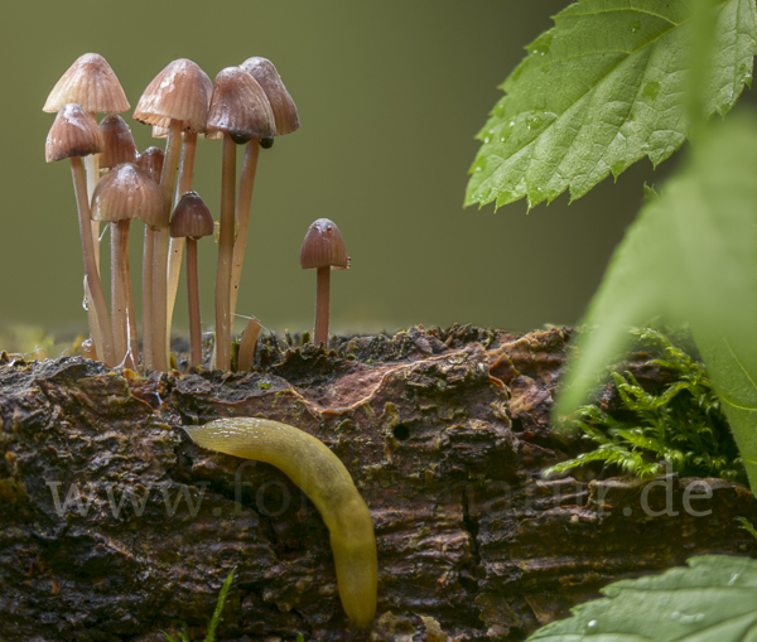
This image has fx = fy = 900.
* **closest between the cluster of mushroom near [167, 192] and the spot at pixel [268, 445]:** the spot at pixel [268, 445]
* **closest between the spot at pixel [299, 481] and the brown mushroom cap near [88, 87]:** the spot at pixel [299, 481]
* **depth to the mushroom stem near [163, 249]:** 151mm
* **the small mushroom near [174, 115] depth estimate:** 136mm
* **depth of the spot at pixel [678, 410]:** 122mm
* **real distance the cluster of mushroom near [167, 192] to the brown mushroom cap near [88, 87]:** 21mm
